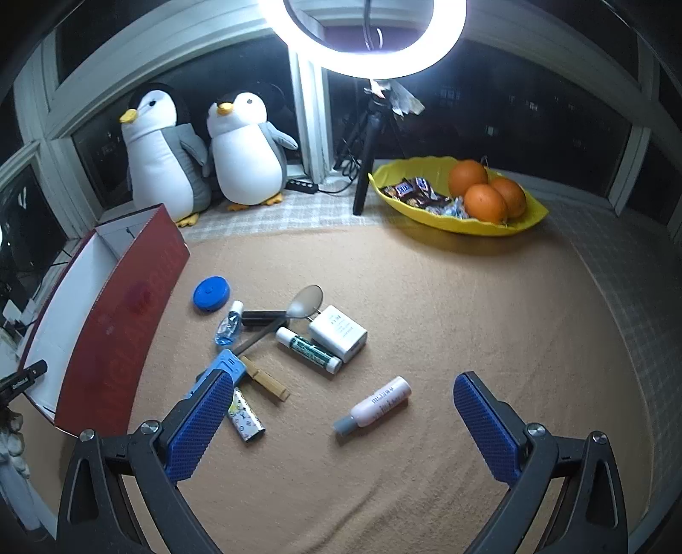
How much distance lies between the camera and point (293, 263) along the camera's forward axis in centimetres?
34.0

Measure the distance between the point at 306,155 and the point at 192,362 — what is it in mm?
407

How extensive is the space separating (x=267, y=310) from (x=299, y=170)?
1.098 feet

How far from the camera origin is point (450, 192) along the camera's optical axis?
0.417 meters

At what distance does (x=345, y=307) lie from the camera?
0.294 m

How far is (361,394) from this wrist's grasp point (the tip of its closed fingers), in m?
0.117

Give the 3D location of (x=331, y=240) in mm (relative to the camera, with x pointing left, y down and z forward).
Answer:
(14, -77, 363)

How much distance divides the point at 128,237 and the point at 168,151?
0.530 ft

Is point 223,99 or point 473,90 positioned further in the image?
point 473,90

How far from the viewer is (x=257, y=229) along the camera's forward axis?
15.65 inches

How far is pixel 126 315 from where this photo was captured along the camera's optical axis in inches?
8.91

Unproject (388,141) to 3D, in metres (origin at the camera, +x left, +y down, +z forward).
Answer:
(-0.090, -0.302, 0.445)

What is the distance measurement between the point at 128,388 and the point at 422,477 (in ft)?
1.048

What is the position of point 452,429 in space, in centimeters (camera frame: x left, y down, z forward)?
(-10.1, 12.2, 20.3)

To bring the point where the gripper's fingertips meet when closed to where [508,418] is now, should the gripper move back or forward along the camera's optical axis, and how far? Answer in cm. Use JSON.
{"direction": "back", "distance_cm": 6.0}

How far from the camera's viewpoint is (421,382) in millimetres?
235

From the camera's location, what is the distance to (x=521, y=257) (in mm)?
332

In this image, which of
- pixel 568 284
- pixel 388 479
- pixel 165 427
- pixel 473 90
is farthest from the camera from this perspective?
pixel 473 90

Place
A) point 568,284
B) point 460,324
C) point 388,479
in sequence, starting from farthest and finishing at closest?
point 568,284 > point 460,324 > point 388,479

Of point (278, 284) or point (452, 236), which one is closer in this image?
point (278, 284)

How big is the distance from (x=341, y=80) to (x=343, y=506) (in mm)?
568

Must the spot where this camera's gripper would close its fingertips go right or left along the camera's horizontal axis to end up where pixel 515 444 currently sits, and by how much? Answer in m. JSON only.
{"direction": "right", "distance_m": 0.052}

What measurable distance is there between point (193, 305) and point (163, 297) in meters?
0.051

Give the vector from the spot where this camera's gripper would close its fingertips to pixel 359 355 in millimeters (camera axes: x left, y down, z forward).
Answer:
(-16, 22, 127)

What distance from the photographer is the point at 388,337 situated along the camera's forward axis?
0.877ft

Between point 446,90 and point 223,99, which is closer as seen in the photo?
point 223,99

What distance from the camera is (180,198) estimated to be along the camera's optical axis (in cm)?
38.7
